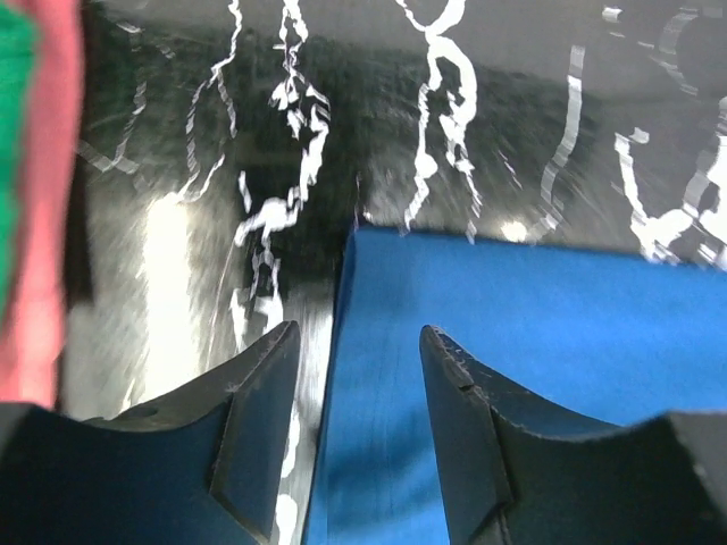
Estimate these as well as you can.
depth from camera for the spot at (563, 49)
6.0 inches
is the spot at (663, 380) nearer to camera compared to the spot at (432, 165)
no
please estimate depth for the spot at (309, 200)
6.0 inches
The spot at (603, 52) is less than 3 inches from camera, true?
no
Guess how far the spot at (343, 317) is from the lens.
6.4 inches
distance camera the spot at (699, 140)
6.9 inches
